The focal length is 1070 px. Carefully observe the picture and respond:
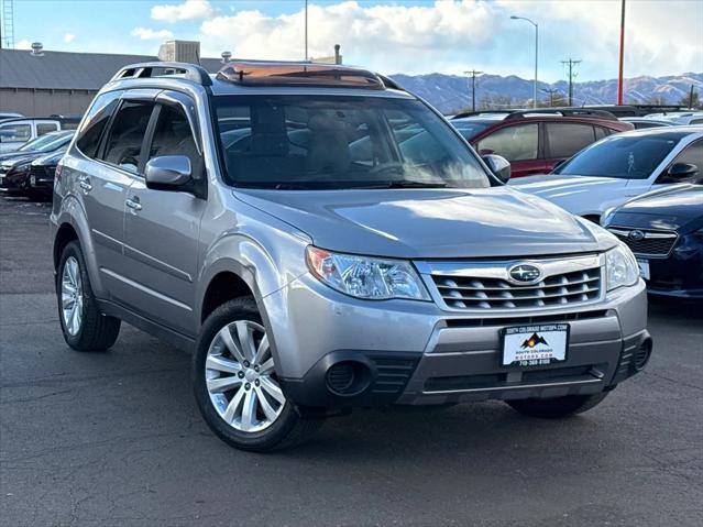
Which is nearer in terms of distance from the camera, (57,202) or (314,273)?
(314,273)

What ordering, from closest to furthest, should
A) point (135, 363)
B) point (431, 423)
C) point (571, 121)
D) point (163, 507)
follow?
point (163, 507)
point (431, 423)
point (135, 363)
point (571, 121)

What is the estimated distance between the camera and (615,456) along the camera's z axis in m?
5.32

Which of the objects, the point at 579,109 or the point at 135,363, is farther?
the point at 579,109

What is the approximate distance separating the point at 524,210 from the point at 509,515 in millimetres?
1648

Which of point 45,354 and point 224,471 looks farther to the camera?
point 45,354

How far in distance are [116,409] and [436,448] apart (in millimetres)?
1838

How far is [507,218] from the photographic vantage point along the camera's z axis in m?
5.21

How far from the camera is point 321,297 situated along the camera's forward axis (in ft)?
15.1

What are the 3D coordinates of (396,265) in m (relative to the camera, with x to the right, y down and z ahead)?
(0.20, 0.01, 4.64)

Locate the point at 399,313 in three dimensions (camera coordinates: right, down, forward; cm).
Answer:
(21, 21, 455)

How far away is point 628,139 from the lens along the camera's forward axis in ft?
38.4

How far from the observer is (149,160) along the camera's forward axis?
20.8 feet

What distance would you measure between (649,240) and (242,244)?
16.0 ft

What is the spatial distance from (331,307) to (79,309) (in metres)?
3.17

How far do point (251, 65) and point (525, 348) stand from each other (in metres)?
2.71

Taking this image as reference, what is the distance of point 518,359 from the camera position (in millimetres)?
4699

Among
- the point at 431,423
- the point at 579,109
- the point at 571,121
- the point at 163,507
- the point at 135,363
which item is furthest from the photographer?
the point at 579,109

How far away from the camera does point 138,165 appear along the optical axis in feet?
21.3

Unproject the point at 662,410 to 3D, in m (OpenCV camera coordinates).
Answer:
(1.79, 0.85, 6.15)

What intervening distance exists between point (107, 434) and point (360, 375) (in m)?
1.60

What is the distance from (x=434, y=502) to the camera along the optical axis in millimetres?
4594

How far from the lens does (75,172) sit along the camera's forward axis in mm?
7282
